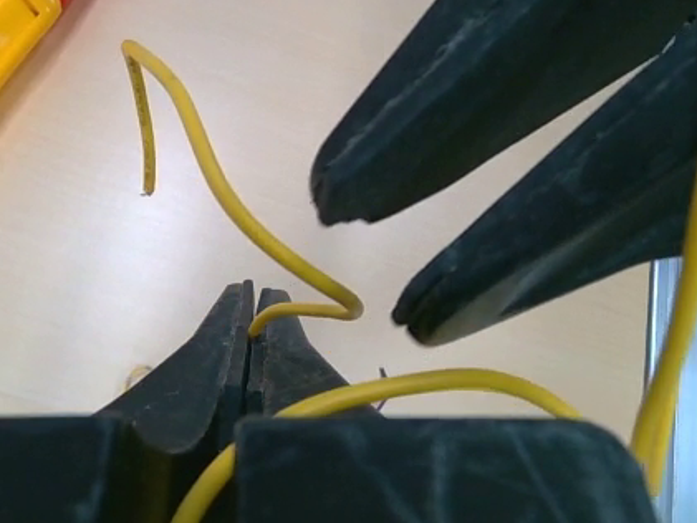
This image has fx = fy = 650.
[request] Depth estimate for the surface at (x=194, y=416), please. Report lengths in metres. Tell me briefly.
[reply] Looks like 0.076 meters.
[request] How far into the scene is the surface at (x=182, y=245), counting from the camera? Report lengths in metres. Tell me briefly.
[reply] I'd estimate 0.332 meters.
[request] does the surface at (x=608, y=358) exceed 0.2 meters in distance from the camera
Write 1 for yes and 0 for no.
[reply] 1
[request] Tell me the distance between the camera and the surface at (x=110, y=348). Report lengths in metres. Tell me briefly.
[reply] Estimated at 0.306 meters.
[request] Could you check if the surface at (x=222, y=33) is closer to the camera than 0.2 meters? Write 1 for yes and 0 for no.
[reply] 0
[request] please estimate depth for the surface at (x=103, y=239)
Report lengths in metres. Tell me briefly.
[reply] 0.320 meters or so.
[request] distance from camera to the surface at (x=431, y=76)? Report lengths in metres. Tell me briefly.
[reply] 0.062 meters or so.
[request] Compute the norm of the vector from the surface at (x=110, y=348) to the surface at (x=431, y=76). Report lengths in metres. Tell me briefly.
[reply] roughly 0.280 meters
